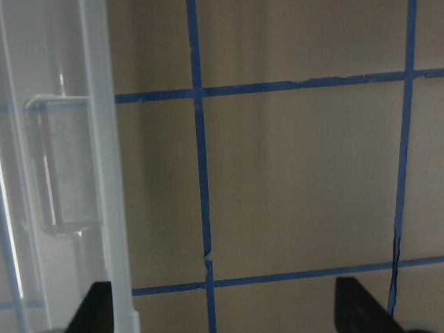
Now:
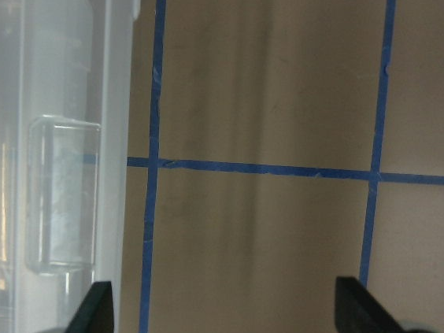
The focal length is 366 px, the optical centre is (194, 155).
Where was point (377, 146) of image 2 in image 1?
[194, 63]
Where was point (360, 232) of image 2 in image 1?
[194, 148]
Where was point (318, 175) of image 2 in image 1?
[141, 99]
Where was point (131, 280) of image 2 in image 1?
out of view
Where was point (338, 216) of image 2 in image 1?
[168, 136]
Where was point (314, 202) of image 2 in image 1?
[143, 127]
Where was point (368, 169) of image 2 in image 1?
[190, 87]
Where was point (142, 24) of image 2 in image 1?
out of view
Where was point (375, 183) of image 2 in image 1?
[199, 99]
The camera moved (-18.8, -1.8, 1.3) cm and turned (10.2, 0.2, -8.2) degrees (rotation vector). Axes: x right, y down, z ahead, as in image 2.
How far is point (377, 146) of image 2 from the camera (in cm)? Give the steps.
Same point in image 1: (194, 63)
Lens distortion: small
With the camera's turn undone = (194, 63) rotated by (-10.2, -0.2, 8.2) degrees = (201, 131)
Disparity in x = 201 - 377 = -176 px
Pixels from centre = 201 - 194 = 7 px
Depth = (focal length * move right - pixels from centre * move ahead) / disparity = (366 * (-18.8) - 7 * 1.3) / (-176) = (-6880.8 - 9.1) / (-176) = -6889.9 / (-176) = 39.1 cm
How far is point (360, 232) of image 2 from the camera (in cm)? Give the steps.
Same point in image 1: (194, 148)
Lens distortion: small
With the camera's turn undone = (194, 148) rotated by (-10.2, -0.2, 8.2) degrees = (189, 213)
Disparity in x = 189 - 360 = -171 px
Pixels from centre = 189 - 194 = -5 px
Depth = (focal length * move right - pixels from centre * move ahead) / disparity = (366 * (-18.8) - (-5) * 1.3) / (-171) = (-6880.8 - (-6.5)) / (-171) = -6874.3 / (-171) = 40.2 cm
